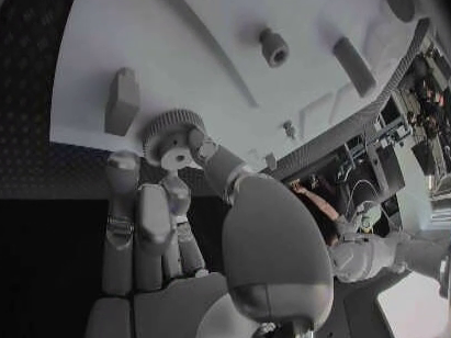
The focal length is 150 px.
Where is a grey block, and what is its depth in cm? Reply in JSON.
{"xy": [122, 103], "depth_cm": 5.7}
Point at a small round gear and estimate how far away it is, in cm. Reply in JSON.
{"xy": [175, 134], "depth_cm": 11.3}
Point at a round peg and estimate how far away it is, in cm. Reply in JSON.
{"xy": [273, 46], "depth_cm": 5.5}
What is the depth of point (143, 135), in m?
0.121
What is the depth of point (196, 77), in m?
0.091
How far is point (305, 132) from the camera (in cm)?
22.0
